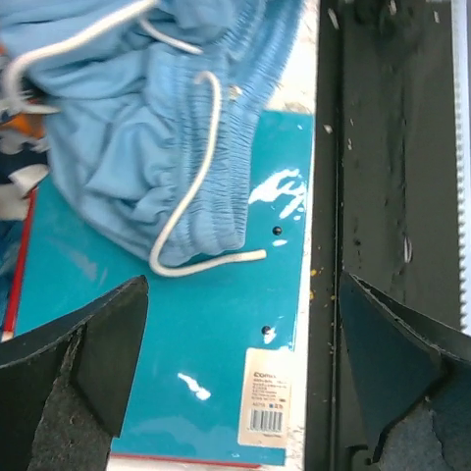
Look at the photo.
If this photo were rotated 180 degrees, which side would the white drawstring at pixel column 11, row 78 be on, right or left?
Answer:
right
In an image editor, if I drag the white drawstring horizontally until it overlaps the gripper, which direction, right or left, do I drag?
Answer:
right
